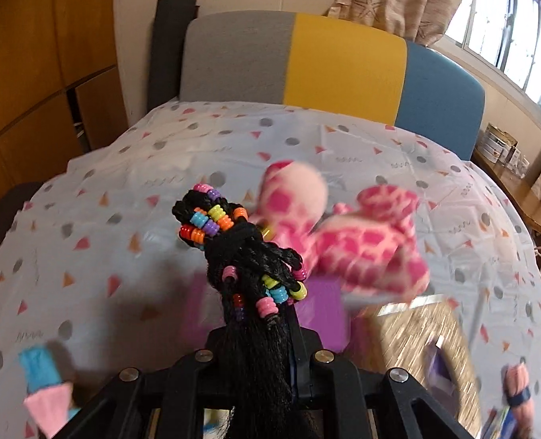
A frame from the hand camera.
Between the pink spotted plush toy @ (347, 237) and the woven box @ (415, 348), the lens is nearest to the woven box.
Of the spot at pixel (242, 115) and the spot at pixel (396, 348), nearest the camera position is the spot at pixel (396, 348).
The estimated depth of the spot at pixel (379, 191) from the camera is 24 cm.
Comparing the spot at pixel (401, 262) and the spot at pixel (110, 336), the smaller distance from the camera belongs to the spot at pixel (401, 262).
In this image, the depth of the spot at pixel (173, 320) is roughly 25 cm.
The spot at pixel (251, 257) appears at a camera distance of 11 cm.
